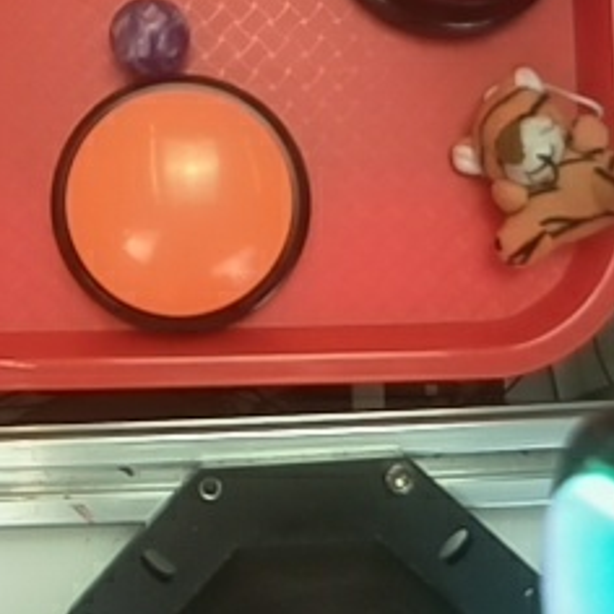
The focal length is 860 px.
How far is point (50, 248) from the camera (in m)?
0.294
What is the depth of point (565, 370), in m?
0.309
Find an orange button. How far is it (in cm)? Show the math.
Position in the image: (180, 199)
Endpoints: (53, 204), (308, 204)
Size in pixels = 308 − 53 = 255 px
Actual size ≈ 8.0 cm
Distance from the camera = focal length × actual size ÷ size in pixels = 860 × 8.0 ÷ 255 = 27.0 cm
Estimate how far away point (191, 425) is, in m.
0.280
